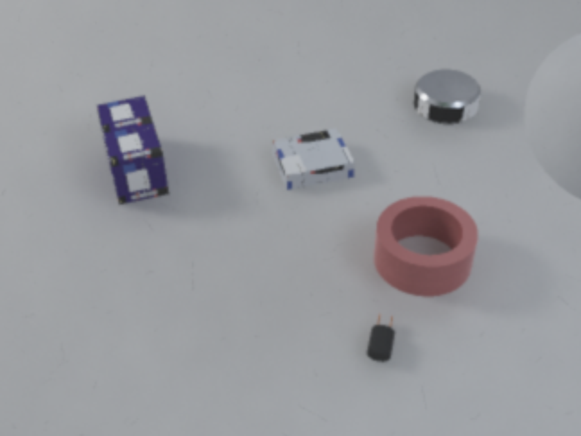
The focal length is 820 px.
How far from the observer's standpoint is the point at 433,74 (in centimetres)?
113.4

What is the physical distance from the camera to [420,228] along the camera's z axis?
954 mm

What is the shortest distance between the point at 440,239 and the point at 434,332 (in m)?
0.134

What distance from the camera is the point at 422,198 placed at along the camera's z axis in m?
0.938

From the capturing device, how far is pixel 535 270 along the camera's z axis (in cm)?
92.3

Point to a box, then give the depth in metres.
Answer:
[133, 149], 0.973 metres

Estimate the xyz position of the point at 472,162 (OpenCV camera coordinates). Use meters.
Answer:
(0.228, -0.069, 1.055)

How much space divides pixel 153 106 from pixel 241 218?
0.865ft

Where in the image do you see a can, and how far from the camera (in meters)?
(447,95), 1.098 meters

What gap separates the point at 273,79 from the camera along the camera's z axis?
3.916 feet

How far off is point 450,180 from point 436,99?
0.408 ft

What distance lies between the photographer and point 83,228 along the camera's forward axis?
977 millimetres

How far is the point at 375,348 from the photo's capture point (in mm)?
823

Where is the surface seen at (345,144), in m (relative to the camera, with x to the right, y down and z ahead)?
(0.068, -0.092, 1.045)

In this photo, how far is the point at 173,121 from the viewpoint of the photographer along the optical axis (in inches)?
44.38

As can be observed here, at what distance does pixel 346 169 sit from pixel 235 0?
1.557 feet
